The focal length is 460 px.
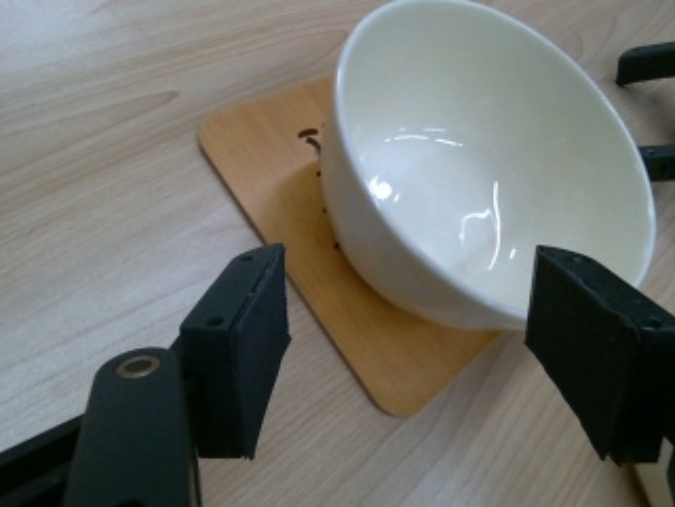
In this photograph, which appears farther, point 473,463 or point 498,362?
point 498,362

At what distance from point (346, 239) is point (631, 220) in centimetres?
10.8

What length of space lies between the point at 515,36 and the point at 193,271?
0.491ft

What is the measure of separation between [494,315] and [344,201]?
0.05 metres

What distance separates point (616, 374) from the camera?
6.9 cm

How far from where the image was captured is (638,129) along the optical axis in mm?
300

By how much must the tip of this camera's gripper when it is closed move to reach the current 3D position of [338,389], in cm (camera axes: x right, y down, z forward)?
(-1.7, 4.1, 5.1)

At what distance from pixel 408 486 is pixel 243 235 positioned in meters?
0.11

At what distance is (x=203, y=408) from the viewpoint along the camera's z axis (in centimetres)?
7.3

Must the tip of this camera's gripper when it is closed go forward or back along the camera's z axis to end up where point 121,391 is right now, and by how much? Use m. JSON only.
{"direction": "back", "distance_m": 0.048}

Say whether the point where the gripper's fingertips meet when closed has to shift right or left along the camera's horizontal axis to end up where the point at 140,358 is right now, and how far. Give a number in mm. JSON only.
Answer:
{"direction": "left", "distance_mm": 48}

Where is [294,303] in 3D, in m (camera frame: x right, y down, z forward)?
(-0.016, 0.018, 0.171)

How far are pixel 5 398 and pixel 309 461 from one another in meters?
0.09

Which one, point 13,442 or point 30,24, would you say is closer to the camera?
point 13,442

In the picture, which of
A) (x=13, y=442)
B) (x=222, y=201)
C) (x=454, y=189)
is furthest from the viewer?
(x=454, y=189)

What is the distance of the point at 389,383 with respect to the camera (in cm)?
16.7

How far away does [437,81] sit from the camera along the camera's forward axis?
0.605 ft

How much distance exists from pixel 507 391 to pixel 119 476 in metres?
0.17

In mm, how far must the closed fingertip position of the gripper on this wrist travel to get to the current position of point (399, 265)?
15

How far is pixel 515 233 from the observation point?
0.19 metres

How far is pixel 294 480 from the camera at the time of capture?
14.8 centimetres

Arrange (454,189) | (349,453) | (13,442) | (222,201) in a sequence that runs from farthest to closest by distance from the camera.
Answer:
(454,189), (222,201), (349,453), (13,442)

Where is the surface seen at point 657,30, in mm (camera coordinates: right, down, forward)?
(273, -191, 371)

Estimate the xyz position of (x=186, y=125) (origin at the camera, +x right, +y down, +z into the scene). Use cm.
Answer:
(-5.9, -5.0, 18.5)

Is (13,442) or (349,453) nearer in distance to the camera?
(13,442)

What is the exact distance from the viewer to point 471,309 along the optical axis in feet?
0.39

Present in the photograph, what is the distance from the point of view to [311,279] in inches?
6.81
